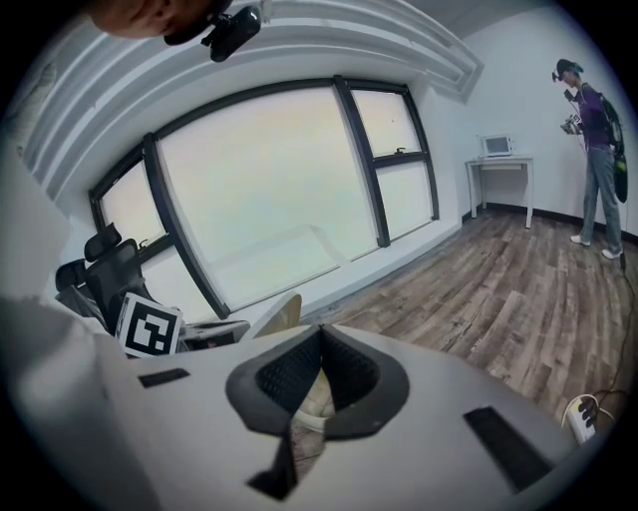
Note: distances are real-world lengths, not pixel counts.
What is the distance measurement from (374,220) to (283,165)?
0.972 meters

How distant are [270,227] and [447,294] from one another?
1377 mm

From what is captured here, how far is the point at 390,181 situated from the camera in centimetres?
138.8

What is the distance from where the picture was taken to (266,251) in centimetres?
123.4

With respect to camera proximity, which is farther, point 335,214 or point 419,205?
point 419,205

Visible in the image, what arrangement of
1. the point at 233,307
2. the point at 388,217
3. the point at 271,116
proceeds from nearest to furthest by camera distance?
the point at 271,116
the point at 233,307
the point at 388,217

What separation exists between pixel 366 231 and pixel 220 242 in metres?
1.331

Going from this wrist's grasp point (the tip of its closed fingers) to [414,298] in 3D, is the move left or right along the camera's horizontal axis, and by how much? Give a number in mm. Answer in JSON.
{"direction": "right", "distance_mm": 619}

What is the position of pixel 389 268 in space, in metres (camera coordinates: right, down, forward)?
(0.579, 0.139, 1.205)

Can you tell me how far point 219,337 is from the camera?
0.175 meters

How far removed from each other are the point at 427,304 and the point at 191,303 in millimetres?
1895

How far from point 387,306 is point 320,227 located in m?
0.832

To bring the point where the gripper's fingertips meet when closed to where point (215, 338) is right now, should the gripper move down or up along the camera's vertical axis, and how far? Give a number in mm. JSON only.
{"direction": "down", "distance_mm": 68}

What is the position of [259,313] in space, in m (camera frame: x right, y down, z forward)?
(-0.494, 0.495, 1.120)

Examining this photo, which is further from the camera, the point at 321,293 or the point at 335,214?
the point at 335,214

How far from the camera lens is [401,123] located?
124.1 cm

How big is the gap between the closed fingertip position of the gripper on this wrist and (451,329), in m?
0.899

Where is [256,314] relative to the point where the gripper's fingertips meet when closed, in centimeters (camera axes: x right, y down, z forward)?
(-51.1, 45.0, 100.6)

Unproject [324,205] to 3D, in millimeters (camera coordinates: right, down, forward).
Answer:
(32, -412, 1273)

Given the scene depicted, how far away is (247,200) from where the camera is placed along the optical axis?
109.0 centimetres

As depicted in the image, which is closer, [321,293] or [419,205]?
[321,293]

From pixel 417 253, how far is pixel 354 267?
61.5 cm

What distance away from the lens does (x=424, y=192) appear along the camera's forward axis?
1.566 meters

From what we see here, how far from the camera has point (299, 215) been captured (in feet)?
4.061

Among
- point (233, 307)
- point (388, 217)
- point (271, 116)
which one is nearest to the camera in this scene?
point (271, 116)

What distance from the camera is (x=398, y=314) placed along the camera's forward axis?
0.815 metres

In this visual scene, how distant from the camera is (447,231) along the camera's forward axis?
1368 millimetres
